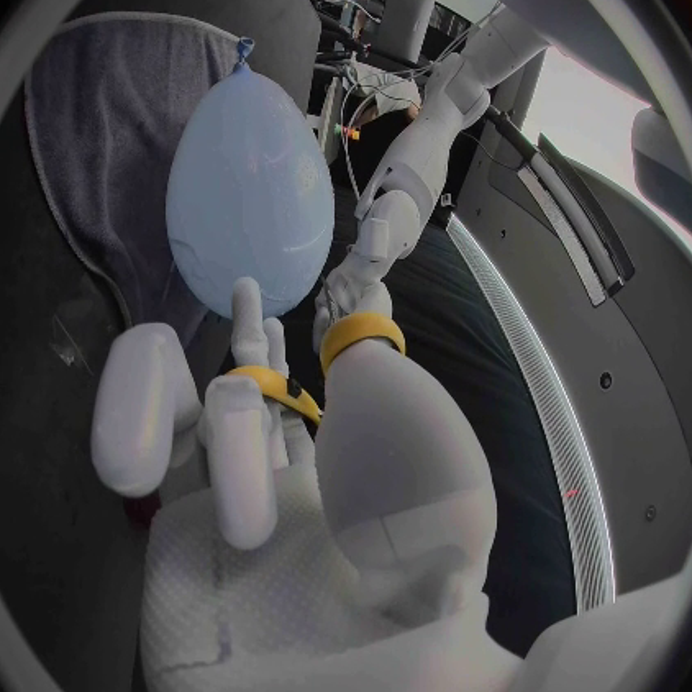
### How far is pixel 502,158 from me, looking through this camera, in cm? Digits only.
174.9

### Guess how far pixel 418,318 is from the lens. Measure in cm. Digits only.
130.0

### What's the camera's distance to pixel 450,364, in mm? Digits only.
1157

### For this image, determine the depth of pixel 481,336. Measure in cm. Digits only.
145.6

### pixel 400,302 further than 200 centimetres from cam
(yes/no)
No

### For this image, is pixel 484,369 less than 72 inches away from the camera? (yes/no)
Yes

